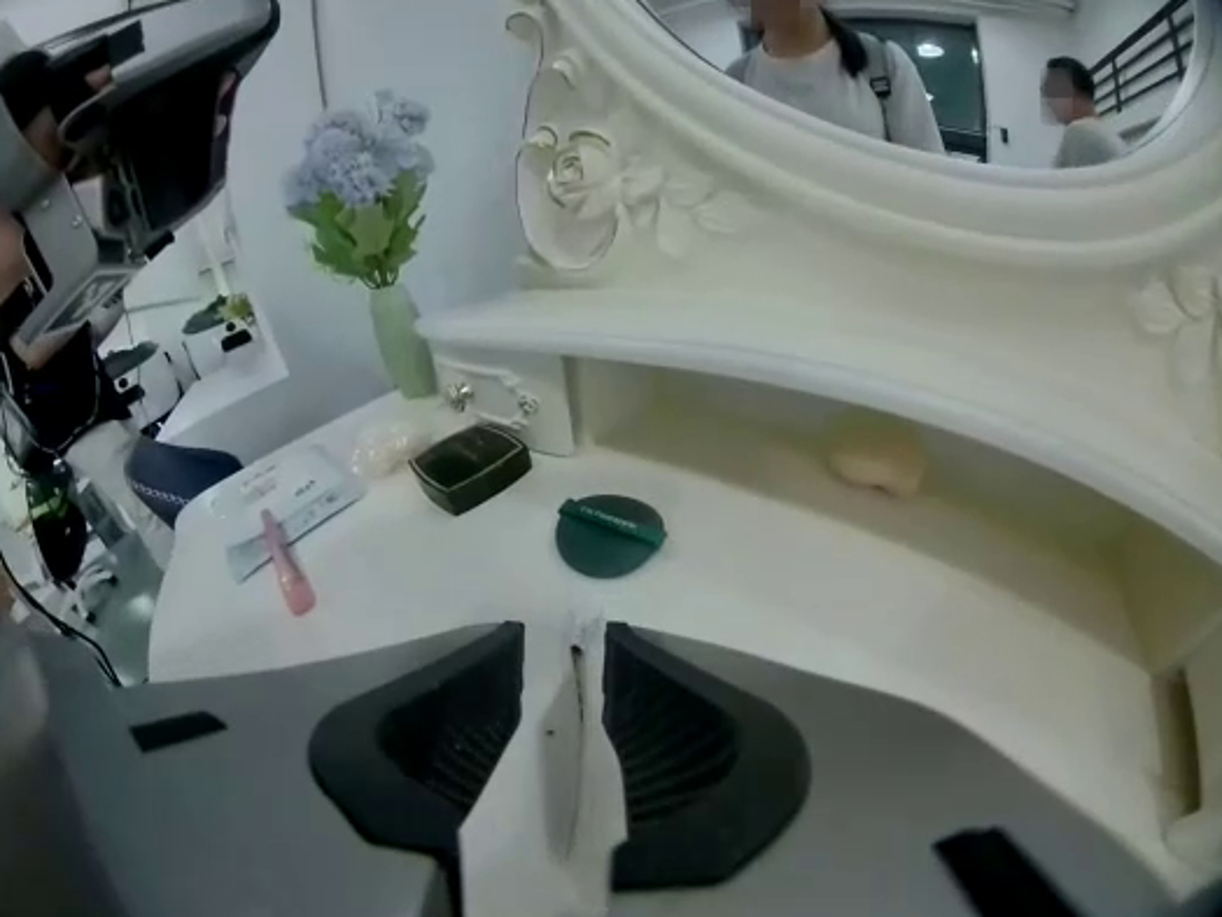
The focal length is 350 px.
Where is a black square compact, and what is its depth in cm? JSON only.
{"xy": [469, 467], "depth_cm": 21.7}
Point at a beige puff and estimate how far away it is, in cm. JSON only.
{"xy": [882, 467], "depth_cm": 16.4}
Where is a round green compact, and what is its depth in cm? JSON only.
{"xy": [607, 530], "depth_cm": 17.2}
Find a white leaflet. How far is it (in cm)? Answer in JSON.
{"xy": [304, 486], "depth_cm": 24.1}
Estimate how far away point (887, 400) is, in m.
0.103
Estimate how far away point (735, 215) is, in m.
0.192
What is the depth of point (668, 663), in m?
0.079
